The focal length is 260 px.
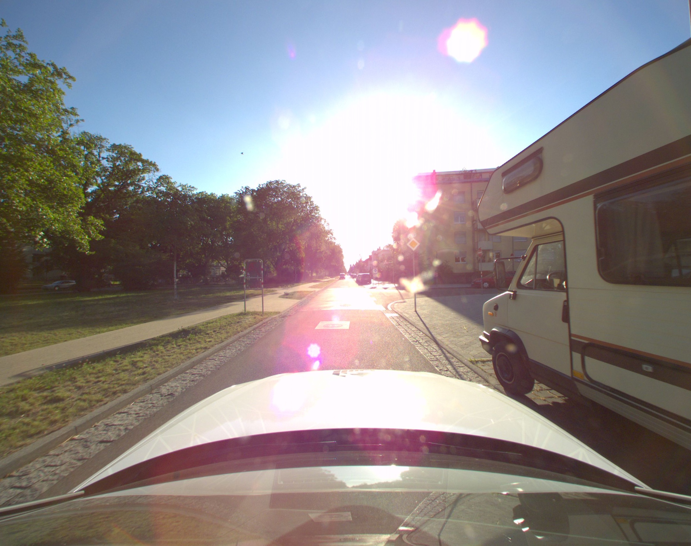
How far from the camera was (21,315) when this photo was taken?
9.07 m

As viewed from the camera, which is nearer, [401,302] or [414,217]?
[401,302]

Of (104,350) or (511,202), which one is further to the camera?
(104,350)

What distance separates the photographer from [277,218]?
2893 centimetres

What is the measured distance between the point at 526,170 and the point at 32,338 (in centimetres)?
1000

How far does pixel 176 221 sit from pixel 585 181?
48.9ft

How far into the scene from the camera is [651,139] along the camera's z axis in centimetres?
156

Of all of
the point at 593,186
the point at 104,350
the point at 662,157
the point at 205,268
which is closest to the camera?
the point at 662,157

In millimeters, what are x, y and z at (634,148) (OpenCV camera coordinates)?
(1811, -777, 1649)

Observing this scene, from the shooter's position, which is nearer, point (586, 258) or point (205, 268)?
point (586, 258)

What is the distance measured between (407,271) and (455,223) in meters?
9.73

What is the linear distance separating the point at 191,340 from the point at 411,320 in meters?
6.36

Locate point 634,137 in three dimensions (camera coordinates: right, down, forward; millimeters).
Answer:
(1813, -847, 1651)

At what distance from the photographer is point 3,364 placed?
175 inches

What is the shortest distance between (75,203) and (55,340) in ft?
63.6

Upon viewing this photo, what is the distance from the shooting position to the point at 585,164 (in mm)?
1992

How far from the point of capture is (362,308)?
11.8 metres

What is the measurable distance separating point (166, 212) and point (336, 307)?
34.8 feet

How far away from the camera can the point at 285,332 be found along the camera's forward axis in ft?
23.4

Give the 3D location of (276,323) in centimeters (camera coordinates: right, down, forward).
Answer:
(-243, 171, 856)

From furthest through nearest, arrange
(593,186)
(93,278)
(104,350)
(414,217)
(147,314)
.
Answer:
(414,217) → (93,278) → (147,314) → (104,350) → (593,186)

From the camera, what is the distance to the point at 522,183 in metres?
2.68

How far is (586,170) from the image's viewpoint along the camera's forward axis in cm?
198
